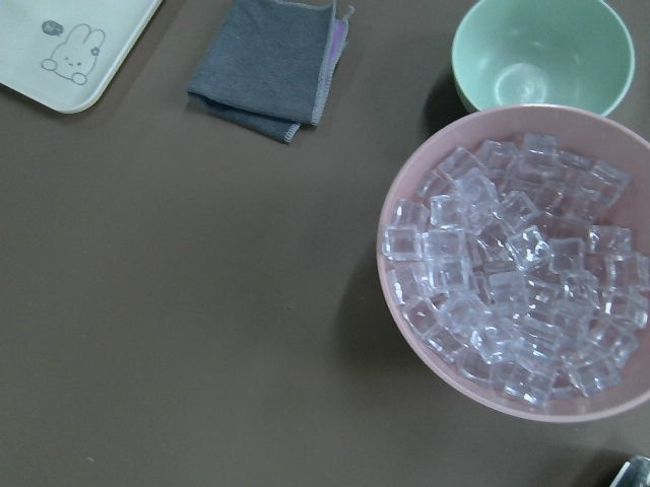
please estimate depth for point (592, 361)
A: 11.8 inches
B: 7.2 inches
A
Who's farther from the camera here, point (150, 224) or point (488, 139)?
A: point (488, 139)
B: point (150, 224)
B
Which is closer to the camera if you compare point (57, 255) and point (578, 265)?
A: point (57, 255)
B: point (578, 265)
B
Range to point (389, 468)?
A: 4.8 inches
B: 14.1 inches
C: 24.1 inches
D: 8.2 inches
B
